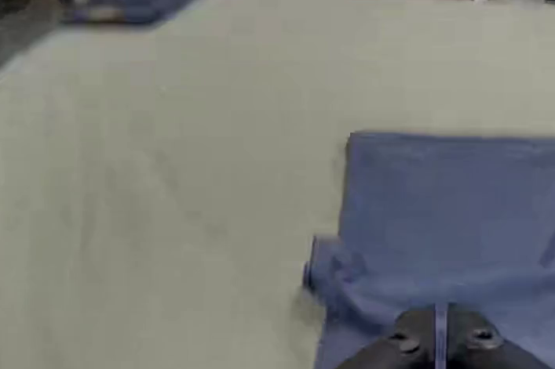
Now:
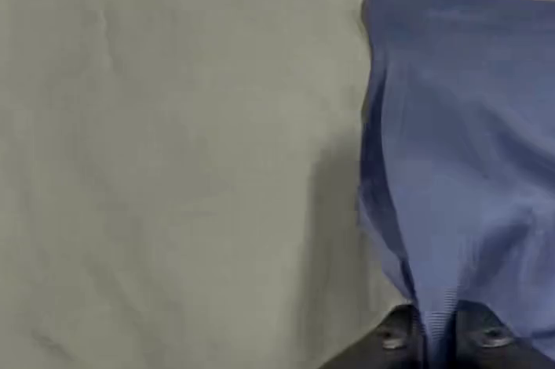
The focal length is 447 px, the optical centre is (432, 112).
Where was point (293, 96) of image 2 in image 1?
[227, 327]
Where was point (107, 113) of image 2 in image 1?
[68, 312]
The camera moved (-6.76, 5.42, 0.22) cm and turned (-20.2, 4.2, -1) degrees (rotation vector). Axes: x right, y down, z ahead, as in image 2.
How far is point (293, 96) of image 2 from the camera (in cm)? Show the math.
Match in image 1: (227, 327)
Lens distortion: too large to triangulate
Estimated depth: about 27.0 cm
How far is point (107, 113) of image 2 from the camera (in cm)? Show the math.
Match in image 1: (68, 312)
Lens distortion: too large to triangulate
Estimated depth: about 24.2 cm
